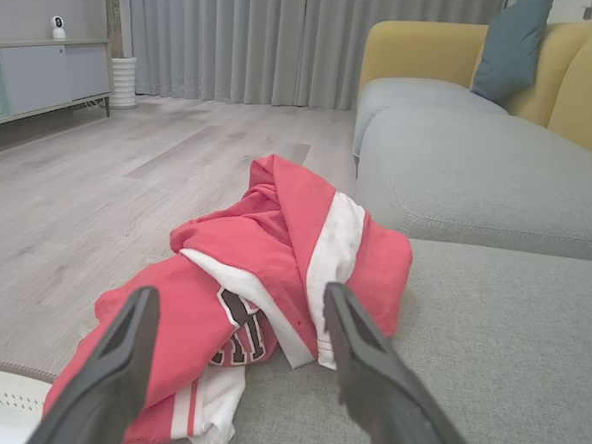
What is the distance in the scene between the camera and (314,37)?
12.073ft

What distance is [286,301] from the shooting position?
274 millimetres

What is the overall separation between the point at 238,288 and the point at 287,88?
3.778 meters

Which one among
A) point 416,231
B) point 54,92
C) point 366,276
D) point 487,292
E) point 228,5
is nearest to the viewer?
point 366,276

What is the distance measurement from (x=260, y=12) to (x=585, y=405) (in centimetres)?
386.6

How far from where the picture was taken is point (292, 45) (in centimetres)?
371.6

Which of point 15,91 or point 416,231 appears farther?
point 15,91

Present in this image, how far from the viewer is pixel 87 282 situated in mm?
1023

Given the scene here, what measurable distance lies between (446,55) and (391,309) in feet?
9.056

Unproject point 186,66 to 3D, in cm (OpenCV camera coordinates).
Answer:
(-100.0, -141.1, 385.3)

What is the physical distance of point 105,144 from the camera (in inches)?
88.00

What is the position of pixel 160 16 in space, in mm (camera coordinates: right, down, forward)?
(-1191, -1805, 3715)

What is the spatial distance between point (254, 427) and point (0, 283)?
1034 millimetres

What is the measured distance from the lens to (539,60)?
175.2 centimetres

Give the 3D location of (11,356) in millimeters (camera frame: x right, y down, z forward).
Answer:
(-573, 270, 756)

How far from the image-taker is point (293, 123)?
3.149 meters

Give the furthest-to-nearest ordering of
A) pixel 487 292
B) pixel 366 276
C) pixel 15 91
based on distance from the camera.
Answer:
pixel 15 91 → pixel 487 292 → pixel 366 276

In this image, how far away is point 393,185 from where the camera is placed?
33.26 inches

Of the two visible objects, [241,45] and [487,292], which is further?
[241,45]

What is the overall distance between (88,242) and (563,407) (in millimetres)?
1233

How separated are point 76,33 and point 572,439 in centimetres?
354.6

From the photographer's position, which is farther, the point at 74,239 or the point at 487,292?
the point at 74,239

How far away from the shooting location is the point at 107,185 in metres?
1.663
